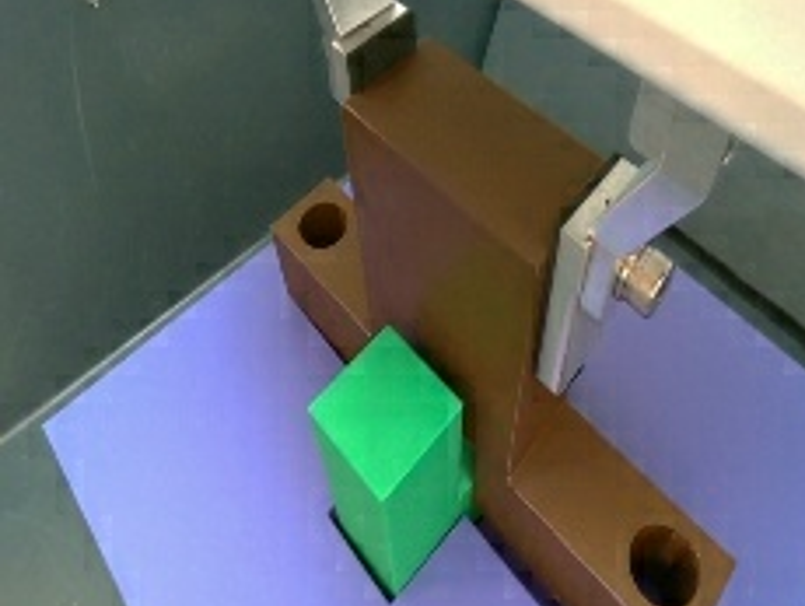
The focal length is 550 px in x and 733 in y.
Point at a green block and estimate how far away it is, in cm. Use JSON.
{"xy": [386, 429], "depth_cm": 14.4}
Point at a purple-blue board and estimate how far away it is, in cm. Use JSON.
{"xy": [194, 471], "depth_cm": 19.8}
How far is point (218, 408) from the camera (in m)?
0.210
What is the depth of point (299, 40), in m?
0.301
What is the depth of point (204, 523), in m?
0.189
